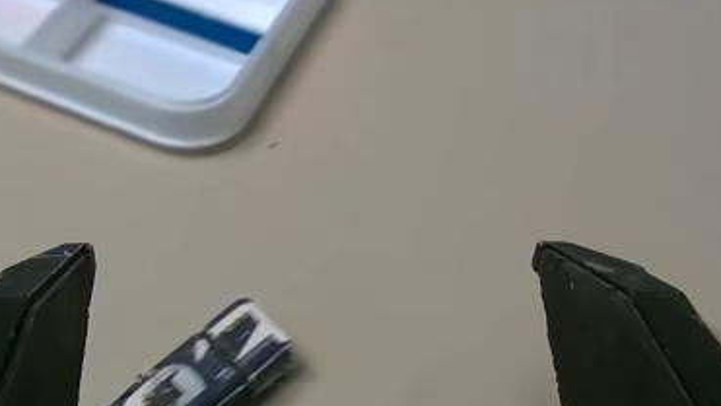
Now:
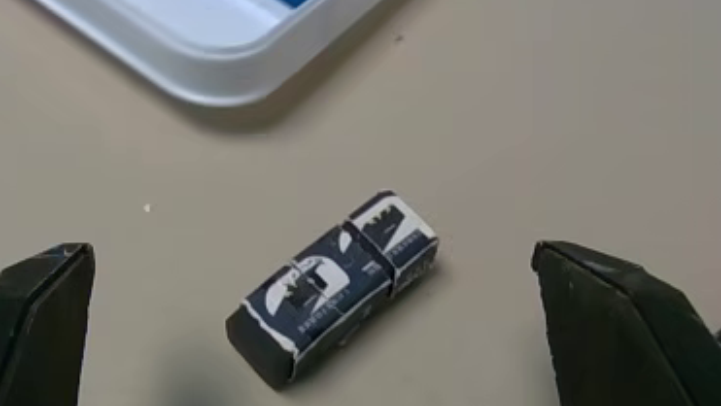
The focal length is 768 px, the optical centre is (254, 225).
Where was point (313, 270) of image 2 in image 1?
[170, 380]
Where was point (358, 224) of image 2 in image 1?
[214, 332]
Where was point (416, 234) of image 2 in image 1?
[269, 339]
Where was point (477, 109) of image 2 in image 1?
[340, 210]
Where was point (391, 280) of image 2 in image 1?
[246, 384]
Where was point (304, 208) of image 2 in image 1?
[174, 315]
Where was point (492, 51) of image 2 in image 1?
[357, 153]
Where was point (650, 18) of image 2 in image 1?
[503, 115]
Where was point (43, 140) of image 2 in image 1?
out of view
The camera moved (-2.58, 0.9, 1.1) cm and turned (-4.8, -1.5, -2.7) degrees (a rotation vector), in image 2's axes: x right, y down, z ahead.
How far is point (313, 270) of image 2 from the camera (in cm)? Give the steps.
Match in image 1: (170, 380)
Lens distortion: small
Corrected for the turn = (170, 380) rotated by (4.8, 1.5, 2.7) degrees = (186, 310)
Parallax in x = 186 - 313 = -127 px
Pixels from centre = 186 - 254 = -68 px
Depth = (focal length × move right - pixels from centre × move ahead) / parallax = (768 × (-2.58) - (-68) × 1.1) / (-127) = (-1981.44 - (-74.8)) / (-127) = -1906.64 / (-127) = 15.0 cm
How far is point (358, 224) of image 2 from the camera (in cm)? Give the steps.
Match in image 1: (214, 332)
Lens distortion: small
Corrected for the turn = (214, 332) rotated by (4.8, 1.5, 2.7) degrees = (231, 265)
Parallax in x = 231 - 358 = -127 px
Pixels from centre = 231 - 254 = -23 px
Depth = (focal length × move right - pixels from centre × move ahead) / parallax = (768 × (-2.58) - (-23) × 1.1) / (-127) = (-1981.44 - (-25.3)) / (-127) = -1956.14 / (-127) = 15.4 cm
